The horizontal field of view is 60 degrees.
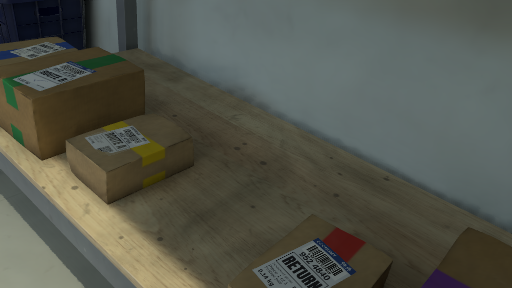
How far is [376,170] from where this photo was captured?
0.913 meters

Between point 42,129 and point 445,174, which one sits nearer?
point 42,129

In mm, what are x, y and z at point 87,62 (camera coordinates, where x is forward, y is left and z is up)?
(913, 348, 169)

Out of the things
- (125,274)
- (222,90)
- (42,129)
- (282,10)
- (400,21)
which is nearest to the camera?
(125,274)

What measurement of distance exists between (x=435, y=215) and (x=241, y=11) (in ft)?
2.181

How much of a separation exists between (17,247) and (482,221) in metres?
0.944

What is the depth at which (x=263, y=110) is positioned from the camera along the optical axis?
3.604ft

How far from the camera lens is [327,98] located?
3.340 ft

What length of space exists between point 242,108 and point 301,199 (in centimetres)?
36.8

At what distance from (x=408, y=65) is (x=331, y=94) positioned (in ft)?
0.642

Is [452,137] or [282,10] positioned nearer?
[452,137]

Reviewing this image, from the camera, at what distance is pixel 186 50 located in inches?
51.45

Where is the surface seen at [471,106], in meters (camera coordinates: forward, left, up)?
(0.807, -0.394, 0.069)

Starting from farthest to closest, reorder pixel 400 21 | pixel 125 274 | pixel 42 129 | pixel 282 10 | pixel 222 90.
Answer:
pixel 222 90
pixel 282 10
pixel 400 21
pixel 42 129
pixel 125 274

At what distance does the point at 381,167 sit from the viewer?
97.9 centimetres

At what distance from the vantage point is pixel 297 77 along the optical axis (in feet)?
3.470

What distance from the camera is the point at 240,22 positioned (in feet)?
3.692

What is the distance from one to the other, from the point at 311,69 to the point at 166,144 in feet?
1.348

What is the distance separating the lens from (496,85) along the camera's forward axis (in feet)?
2.516

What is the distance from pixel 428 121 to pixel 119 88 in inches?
24.34

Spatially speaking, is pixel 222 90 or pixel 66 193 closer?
pixel 66 193

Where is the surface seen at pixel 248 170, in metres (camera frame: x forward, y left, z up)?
(0.863, 0.015, -0.052)

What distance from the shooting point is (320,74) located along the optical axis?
1.010 m
